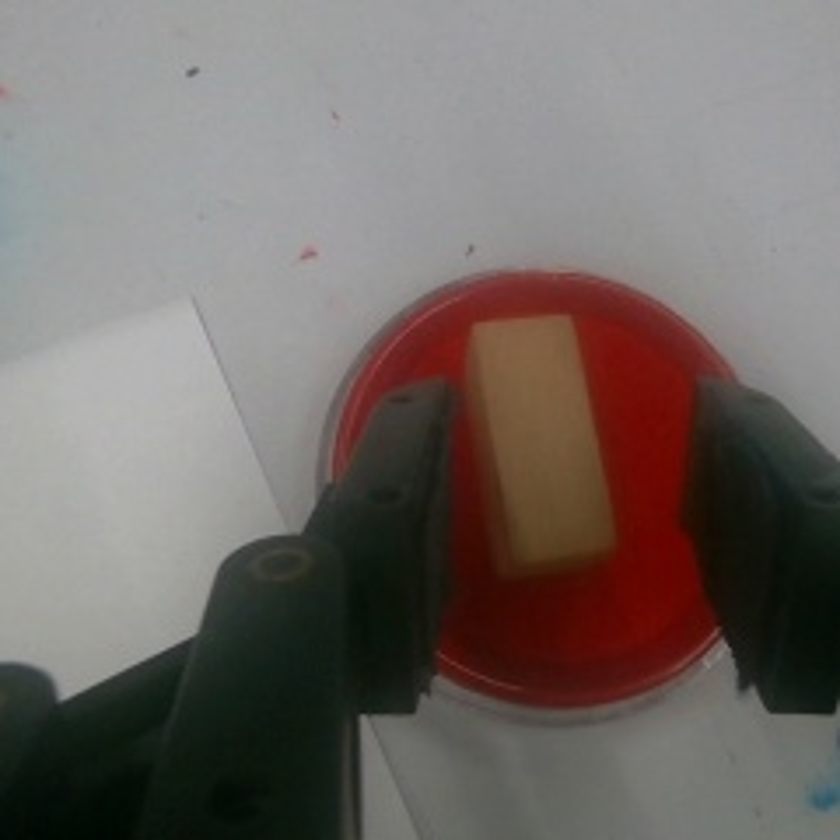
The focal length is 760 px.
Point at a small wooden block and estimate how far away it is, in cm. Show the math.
Position in the image: (551, 509)
Opposite edges: (515, 320), (559, 572)
Apparent size = sqrt((559 - 515)**2 + (572 - 320)**2) = 256 px
Actual size ~ 3.6 cm
Depth = focal length * actual size / apparent size = 760 * 3.6 / 256 = 10.7 cm
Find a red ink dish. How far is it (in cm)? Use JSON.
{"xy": [575, 638], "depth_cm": 12.2}
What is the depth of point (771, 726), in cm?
13.5
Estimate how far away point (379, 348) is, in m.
0.13
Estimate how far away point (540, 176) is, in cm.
16.4
